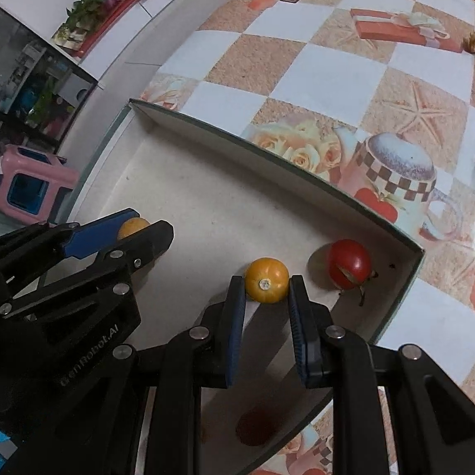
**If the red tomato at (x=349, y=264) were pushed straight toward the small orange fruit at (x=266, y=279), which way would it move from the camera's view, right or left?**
Left

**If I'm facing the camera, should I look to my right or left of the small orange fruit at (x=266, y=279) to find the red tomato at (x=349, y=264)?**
Left

